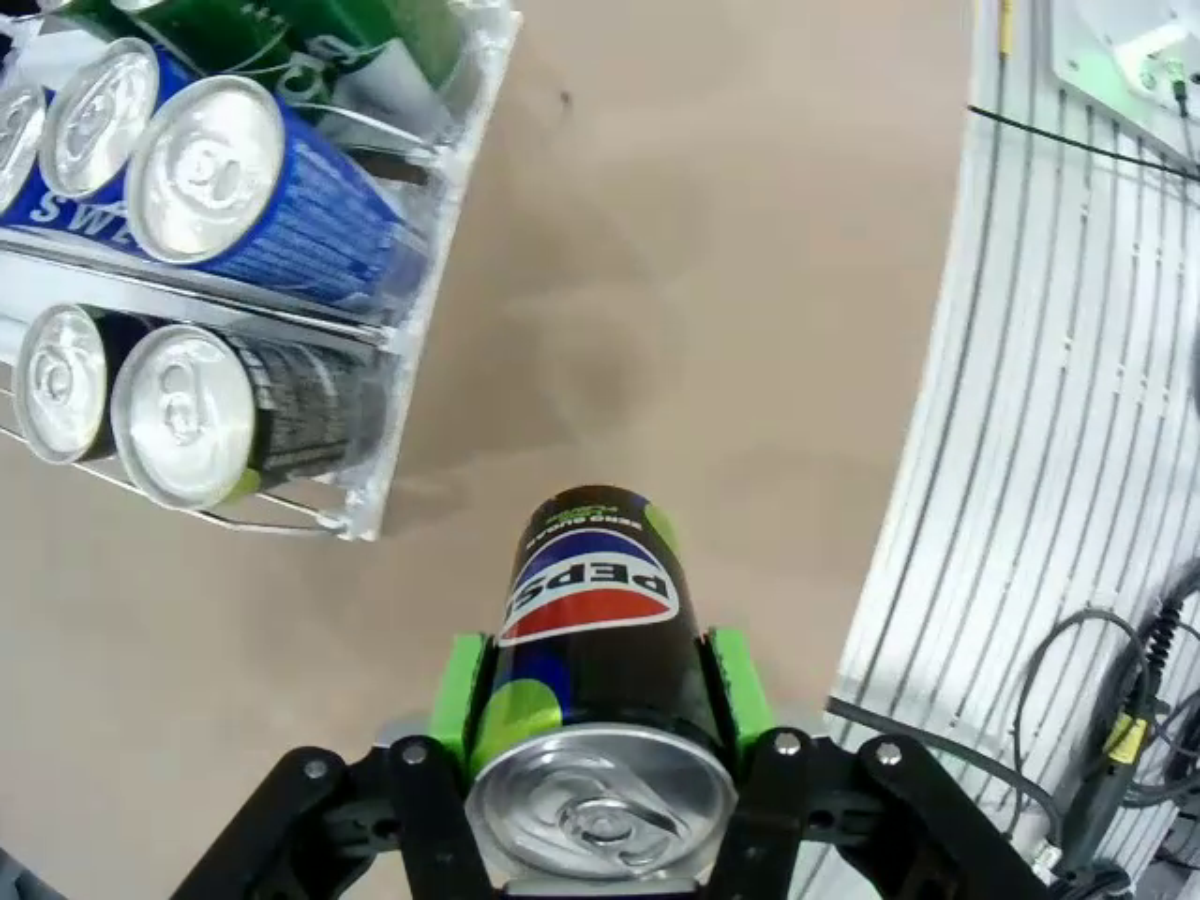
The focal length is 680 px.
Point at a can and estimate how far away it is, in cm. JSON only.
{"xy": [597, 750], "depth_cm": 10.3}
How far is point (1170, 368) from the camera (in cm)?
40.6
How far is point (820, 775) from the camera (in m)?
0.100
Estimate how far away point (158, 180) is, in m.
0.140
